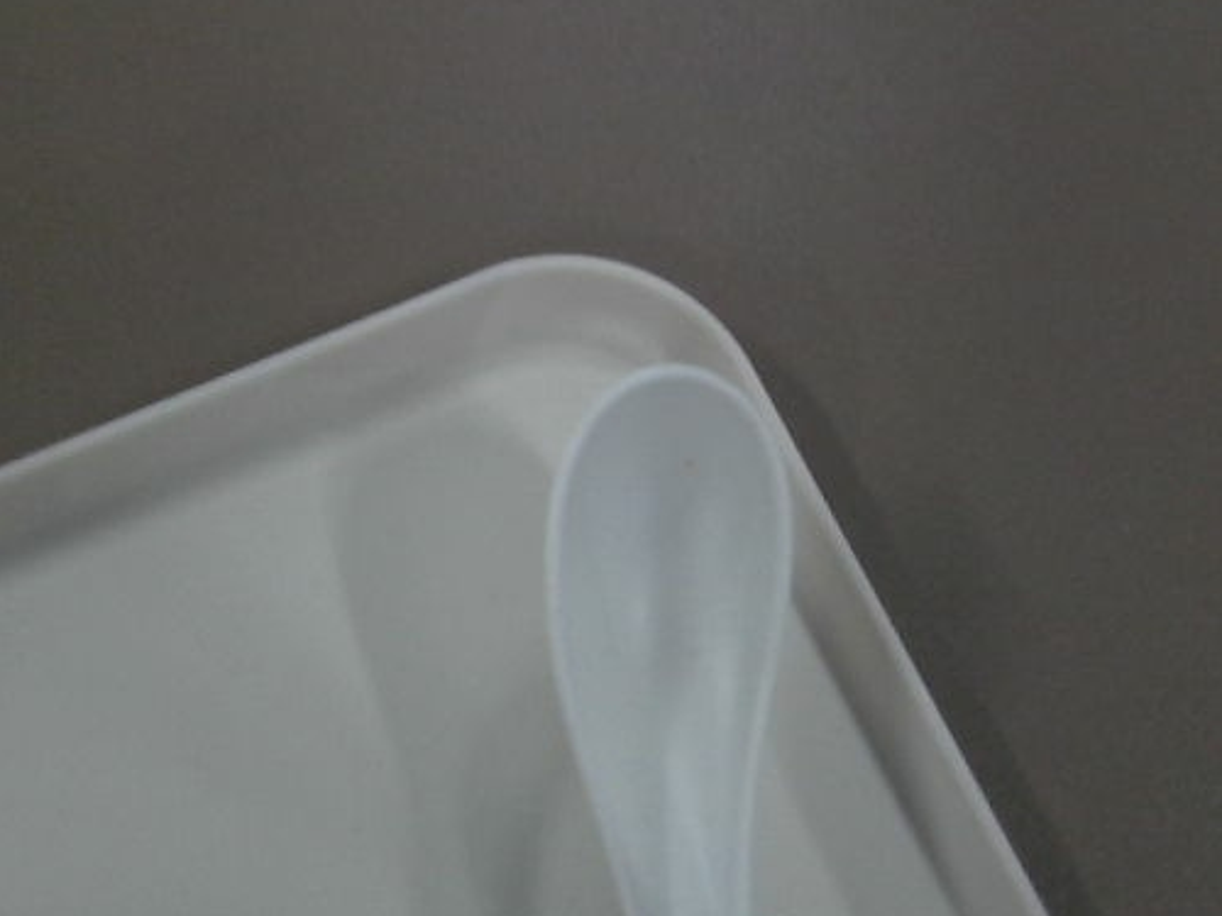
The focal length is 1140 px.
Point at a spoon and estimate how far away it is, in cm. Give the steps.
Position in the image: (675, 626)
Endpoints: (563, 714), (771, 714)
Apparent size = 771 − 563 = 208 px
True size ≈ 3.4 cm
Depth = focal length × true size / apparent size = 1140 × 3.4 / 208 = 18.6 cm
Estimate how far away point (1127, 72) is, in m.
0.232
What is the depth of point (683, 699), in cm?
18.2
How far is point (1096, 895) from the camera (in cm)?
18.8
